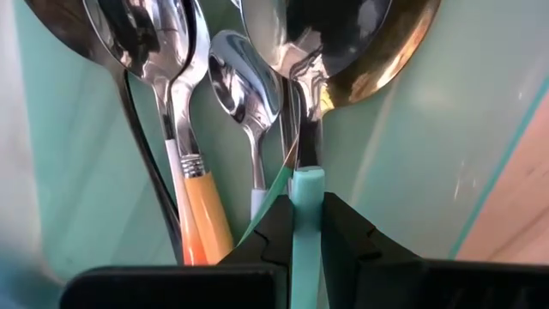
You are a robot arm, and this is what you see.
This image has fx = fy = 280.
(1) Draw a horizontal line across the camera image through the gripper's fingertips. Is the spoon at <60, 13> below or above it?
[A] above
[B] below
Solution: [A] above
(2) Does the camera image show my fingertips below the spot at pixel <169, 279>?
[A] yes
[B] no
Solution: [B] no
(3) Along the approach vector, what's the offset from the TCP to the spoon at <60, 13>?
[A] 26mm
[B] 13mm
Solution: [A] 26mm
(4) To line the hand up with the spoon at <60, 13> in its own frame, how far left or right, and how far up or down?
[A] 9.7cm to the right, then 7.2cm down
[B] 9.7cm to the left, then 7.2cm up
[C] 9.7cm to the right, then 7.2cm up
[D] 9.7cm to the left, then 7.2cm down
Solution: [B] 9.7cm to the left, then 7.2cm up
